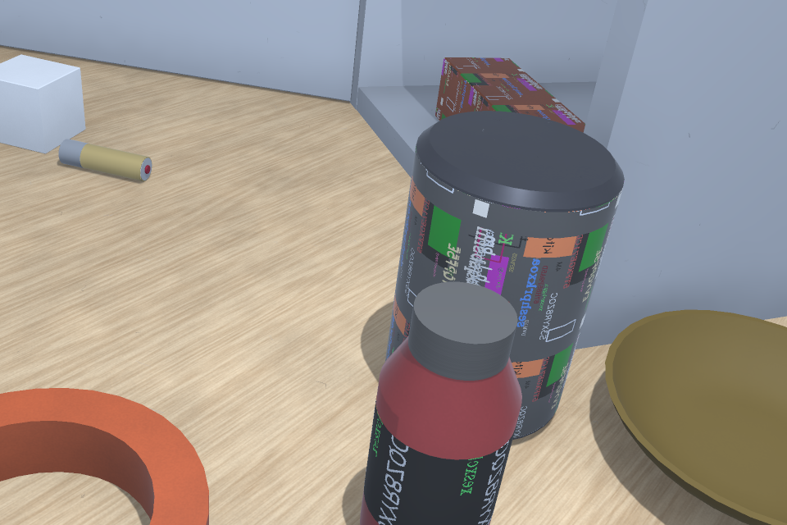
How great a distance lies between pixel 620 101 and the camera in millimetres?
310

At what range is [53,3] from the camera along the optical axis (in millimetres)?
587

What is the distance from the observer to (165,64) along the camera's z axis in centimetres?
60.0

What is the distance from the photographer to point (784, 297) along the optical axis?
41.5cm

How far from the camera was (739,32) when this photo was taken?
0.312 meters

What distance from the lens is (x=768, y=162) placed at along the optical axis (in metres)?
0.357

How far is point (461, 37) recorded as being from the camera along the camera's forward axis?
23.21 inches

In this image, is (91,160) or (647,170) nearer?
(647,170)

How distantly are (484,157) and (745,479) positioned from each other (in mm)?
161

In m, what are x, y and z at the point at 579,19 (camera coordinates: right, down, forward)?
(0.138, -0.181, 0.616)

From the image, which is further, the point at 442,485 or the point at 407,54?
the point at 407,54

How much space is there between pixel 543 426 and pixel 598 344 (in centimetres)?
7.2

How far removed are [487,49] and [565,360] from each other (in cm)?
34.9

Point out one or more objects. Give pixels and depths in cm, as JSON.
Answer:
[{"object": "bottle", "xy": [444, 412], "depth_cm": 23.2}, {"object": "block", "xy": [39, 103], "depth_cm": 46.3}]

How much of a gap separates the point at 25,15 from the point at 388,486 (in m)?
0.497

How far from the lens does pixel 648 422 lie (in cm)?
33.3

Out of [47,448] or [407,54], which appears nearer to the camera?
[47,448]

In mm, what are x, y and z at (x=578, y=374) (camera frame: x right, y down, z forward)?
(81, 49, 364)
